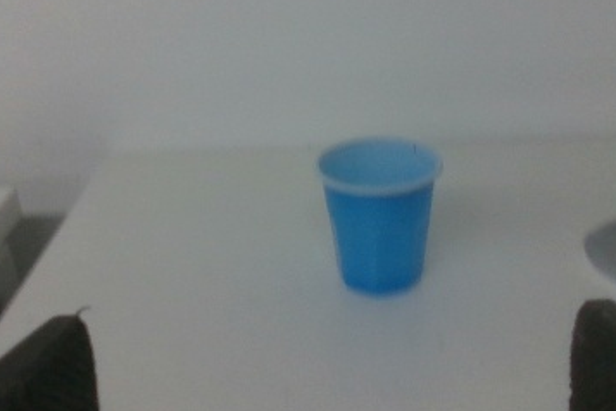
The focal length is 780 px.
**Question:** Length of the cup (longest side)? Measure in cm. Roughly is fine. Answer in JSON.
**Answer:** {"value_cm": 9}

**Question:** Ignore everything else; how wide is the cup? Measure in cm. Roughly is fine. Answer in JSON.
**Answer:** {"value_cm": 5}

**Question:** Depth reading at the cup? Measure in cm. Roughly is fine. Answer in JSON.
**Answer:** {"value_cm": 46}

